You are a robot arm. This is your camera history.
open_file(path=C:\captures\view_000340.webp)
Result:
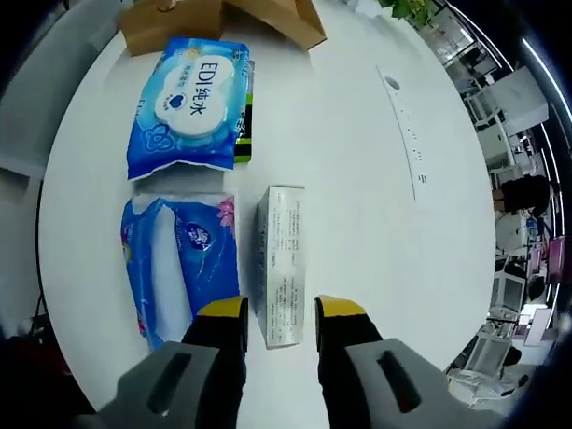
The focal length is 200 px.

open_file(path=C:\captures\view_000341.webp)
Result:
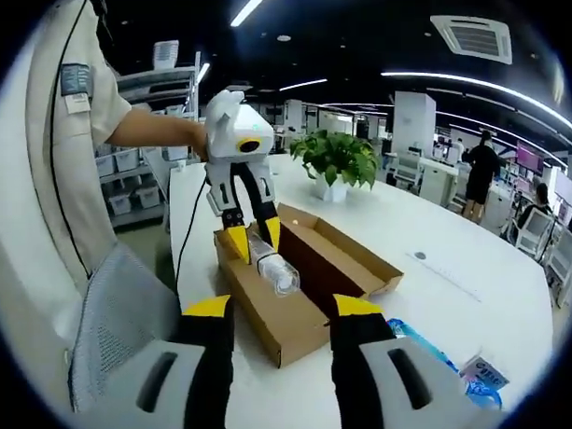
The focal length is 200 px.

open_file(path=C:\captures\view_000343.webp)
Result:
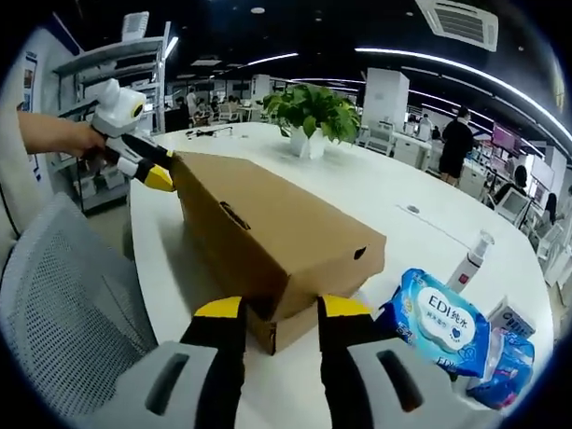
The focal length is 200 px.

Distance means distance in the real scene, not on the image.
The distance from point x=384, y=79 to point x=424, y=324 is 592.5cm.
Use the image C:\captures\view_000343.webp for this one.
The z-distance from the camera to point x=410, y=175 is 74.2cm.
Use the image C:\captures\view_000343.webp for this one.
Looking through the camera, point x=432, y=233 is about 36.7cm away.
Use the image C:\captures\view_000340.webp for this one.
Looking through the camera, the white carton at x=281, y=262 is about 12.6cm away.
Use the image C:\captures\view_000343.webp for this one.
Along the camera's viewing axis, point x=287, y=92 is 62.3cm out.
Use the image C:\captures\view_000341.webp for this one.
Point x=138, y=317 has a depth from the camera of 20.4cm.
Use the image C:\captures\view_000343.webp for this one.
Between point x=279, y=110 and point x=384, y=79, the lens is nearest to point x=279, y=110.
